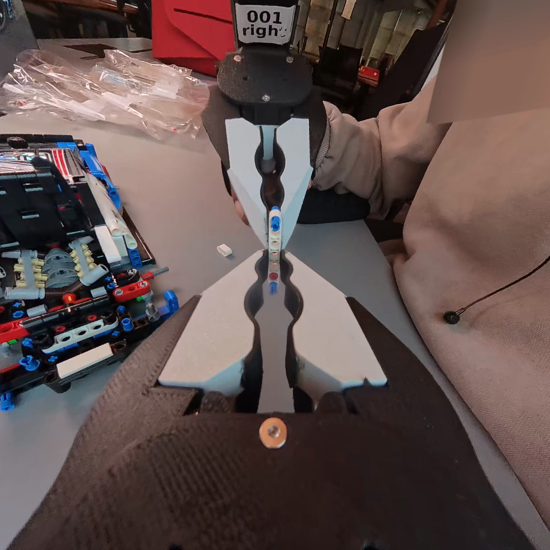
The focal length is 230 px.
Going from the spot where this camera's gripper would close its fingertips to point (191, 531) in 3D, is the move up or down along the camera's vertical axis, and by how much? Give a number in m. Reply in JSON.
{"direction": "down", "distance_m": 0.057}

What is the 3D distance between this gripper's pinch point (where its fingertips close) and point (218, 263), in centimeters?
10.8

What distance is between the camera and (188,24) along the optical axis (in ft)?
2.286

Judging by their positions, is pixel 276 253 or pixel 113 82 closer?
pixel 276 253

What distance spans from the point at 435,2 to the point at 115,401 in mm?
6869

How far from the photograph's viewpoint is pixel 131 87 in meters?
0.416

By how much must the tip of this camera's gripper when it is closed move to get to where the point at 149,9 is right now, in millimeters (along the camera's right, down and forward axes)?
(-1147, -2406, 1949)

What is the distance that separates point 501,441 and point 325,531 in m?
0.214

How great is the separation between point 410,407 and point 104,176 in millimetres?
301

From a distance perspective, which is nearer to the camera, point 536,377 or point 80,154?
point 536,377

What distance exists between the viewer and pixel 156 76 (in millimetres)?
415

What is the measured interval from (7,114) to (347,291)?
59.2 cm

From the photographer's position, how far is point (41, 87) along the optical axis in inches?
15.07

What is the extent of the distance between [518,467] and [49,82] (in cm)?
73.2

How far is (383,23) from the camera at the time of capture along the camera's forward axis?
427.5cm

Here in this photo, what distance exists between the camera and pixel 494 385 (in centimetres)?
17.5

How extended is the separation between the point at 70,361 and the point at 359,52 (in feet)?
16.297

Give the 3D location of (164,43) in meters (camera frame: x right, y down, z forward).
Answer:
(-0.357, -0.745, 0.744)

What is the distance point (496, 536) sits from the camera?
40 mm

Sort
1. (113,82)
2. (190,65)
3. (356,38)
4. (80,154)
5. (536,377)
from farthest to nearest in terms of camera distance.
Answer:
(356,38) > (190,65) > (113,82) > (80,154) > (536,377)

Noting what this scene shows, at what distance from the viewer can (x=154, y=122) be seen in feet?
1.335

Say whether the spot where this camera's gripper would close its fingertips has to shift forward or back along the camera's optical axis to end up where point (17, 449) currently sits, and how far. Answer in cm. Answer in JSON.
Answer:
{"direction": "back", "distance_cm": 3.4}

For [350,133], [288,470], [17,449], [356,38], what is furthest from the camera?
[356,38]

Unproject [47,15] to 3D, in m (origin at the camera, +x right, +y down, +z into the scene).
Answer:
(-0.624, -0.713, 0.634)

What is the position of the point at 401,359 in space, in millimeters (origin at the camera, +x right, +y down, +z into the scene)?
(39, 26, 71)

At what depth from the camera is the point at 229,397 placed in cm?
7.1
